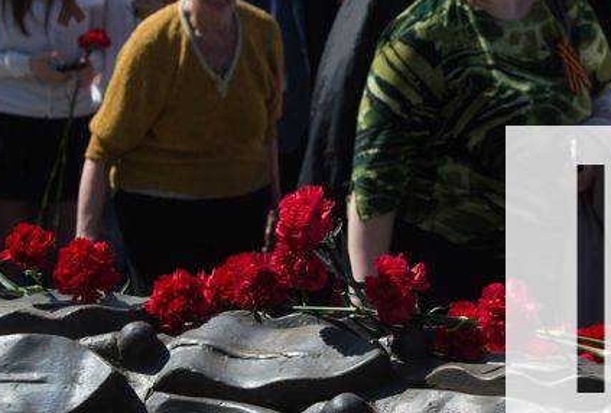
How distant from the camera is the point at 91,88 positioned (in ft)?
17.5

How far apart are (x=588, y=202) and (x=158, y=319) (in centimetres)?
136

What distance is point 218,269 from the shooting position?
2.36 meters

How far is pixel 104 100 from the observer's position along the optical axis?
175 inches

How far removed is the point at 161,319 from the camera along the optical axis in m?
2.32

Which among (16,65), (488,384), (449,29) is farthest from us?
(16,65)

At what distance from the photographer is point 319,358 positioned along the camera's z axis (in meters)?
2.15

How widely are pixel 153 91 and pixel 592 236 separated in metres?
1.35

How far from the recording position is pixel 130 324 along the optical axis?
2265 mm

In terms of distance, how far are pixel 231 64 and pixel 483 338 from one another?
8.03 feet

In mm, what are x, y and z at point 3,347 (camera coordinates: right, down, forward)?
(-374, 174, 2274)

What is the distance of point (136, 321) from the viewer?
229 cm

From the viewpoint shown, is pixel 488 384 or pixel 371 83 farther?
pixel 371 83

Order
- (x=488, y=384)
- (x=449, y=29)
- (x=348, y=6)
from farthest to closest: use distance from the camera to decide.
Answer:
(x=348, y=6) > (x=449, y=29) > (x=488, y=384)

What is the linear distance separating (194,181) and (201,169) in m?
0.03

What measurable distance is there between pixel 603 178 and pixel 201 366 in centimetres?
142

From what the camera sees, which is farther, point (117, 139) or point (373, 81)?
point (117, 139)

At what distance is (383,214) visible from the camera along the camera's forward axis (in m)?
3.18

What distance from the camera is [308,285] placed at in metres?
2.33

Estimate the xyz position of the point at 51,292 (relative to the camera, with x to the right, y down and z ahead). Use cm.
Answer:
(-34, 12, 246)

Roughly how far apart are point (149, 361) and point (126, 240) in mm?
2310

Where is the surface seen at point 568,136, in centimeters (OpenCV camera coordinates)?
(47, -12, 321)

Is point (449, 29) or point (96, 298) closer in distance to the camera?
point (96, 298)
